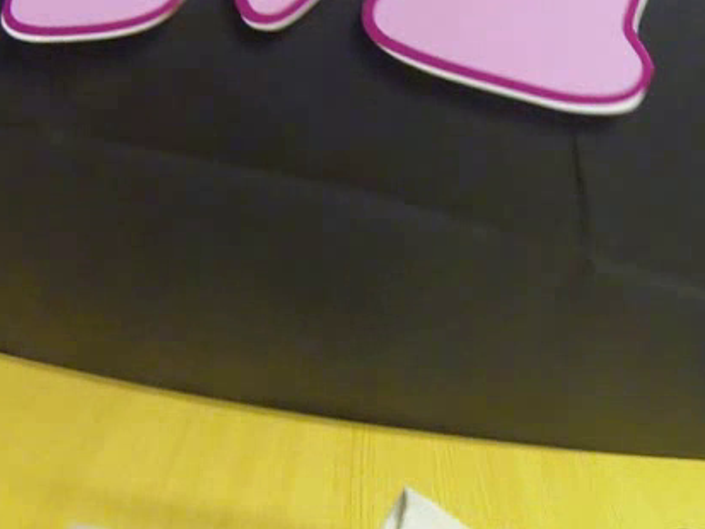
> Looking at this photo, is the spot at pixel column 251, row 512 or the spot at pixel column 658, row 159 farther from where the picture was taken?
the spot at pixel column 251, row 512
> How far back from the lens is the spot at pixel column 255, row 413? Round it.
44 centimeters
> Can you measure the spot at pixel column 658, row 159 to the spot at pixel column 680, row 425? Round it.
28 centimeters
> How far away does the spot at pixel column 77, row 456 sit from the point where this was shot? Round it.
37 centimeters
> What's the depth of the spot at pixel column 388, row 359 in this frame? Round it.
35 centimeters
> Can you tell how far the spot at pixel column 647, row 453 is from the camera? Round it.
42 centimeters
